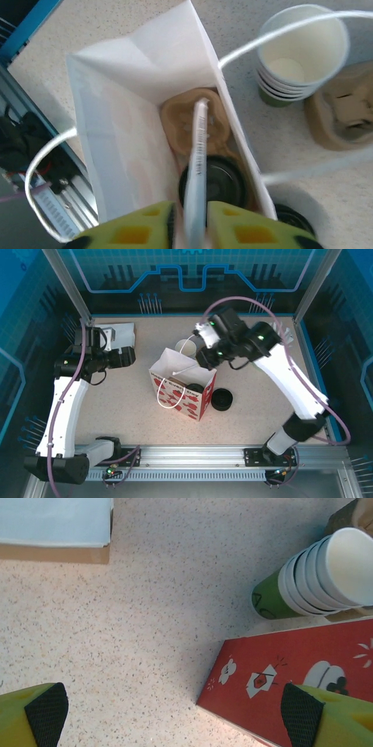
Identify whether the cup near (347, 565) is left or right of the gripper in the image. Reply in plain English.
Answer: With respect to the fingers, the cup near (347, 565) is located on the right.
Please estimate how far the cup near (347, 565) lies ahead of the gripper tips along its pointing axis. Reply in plain English.
Answer: Only counting the approach direction, the cup near (347, 565) is forward of the fingertip plane by 20.5 centimeters.
